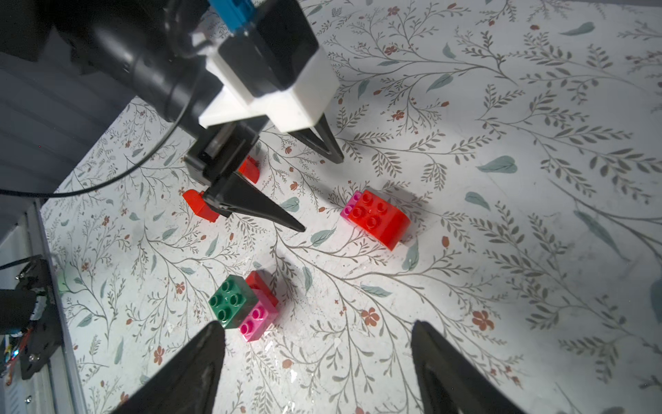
Input: How much space is there between your fingertips and the dark green brick at <233, 301>?
Output: Roughly 14 cm
Input: What's the approach-axis offset to the pink brick at <355, 199> from the fingertips?
Output: Roughly 16 cm
Input: Q: lateral offset of the pink brick at <355, 199> from the end effector's fingertips.
Output: Right: 3 cm
